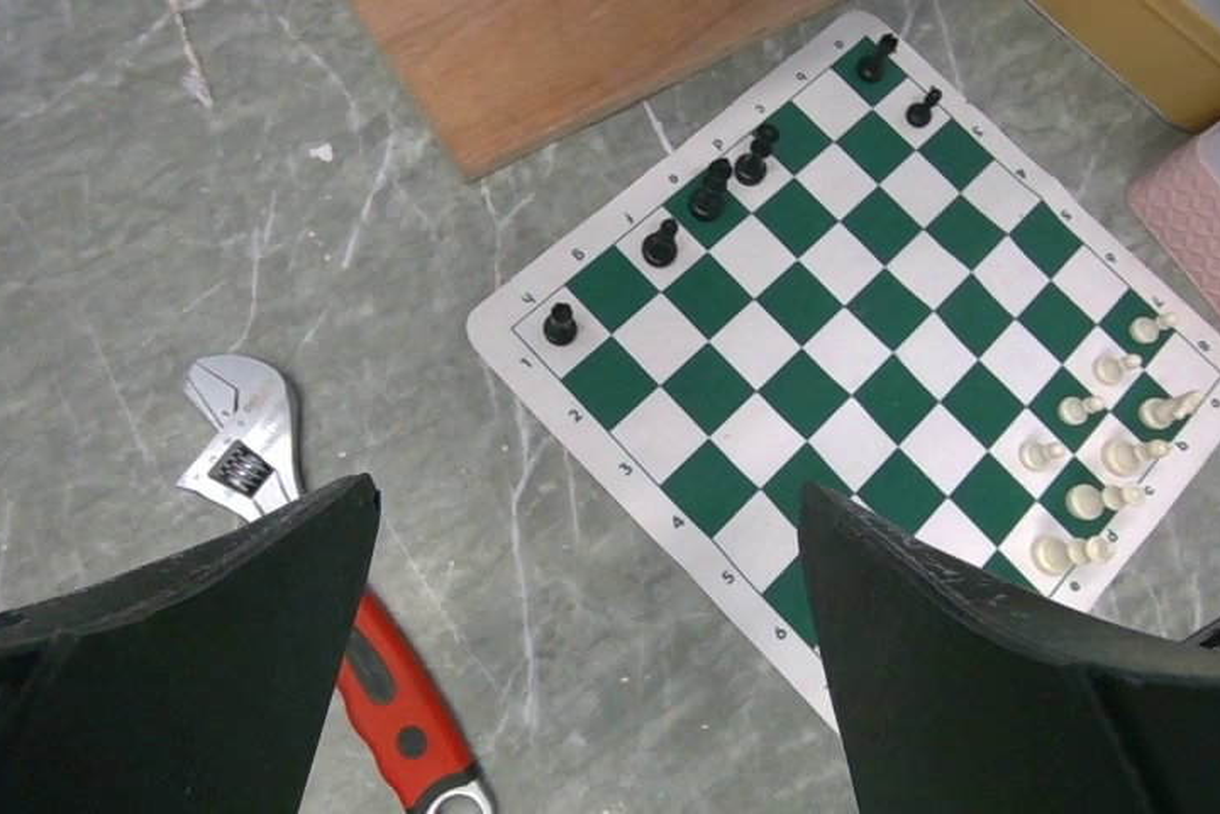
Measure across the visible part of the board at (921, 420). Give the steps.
Real span ≈ 33.3 cm
Opposite edges: (669, 156), (1093, 600)
Apparent span = sqrt((1093 - 669)^2 + (600 - 156)^2) = 614 px
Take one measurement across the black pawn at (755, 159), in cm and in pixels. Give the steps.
Real span ≈ 3.7 cm
Opposite edges: (743, 184), (772, 126)
Apparent span = sqrt((772 - 743)^2 + (184 - 126)^2) = 65 px
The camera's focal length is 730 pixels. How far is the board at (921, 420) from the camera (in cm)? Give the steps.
Distance = focal length * real span / apparent span = 730 * 33.3 / 614 = 39.6 cm
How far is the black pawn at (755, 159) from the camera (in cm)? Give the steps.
Distance = focal length * real span / apparent span = 730 * 3.7 / 65 = 41.6 cm
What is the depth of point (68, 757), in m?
0.07
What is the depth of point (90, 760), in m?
0.07
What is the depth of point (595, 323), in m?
0.39
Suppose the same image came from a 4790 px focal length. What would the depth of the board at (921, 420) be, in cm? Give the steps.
Distance = focal length * real span / apparent span = 4790 * 33.3 / 614 = 259.8 cm
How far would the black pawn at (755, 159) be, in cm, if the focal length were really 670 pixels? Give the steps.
Distance = focal length * real span / apparent span = 670 * 3.7 / 65 = 38.1 cm
